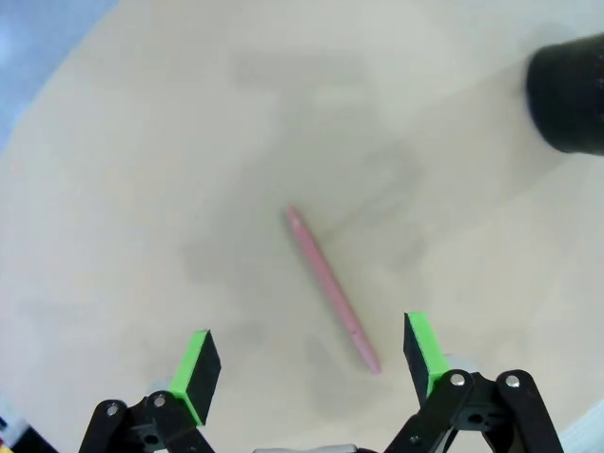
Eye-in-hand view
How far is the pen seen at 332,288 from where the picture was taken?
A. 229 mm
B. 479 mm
A. 229 mm
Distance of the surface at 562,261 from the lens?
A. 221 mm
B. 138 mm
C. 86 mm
A. 221 mm
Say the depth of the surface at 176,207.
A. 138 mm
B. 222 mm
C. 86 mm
B. 222 mm
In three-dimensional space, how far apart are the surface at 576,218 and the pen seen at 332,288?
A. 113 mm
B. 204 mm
B. 204 mm
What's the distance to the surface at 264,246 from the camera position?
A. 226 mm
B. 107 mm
A. 226 mm
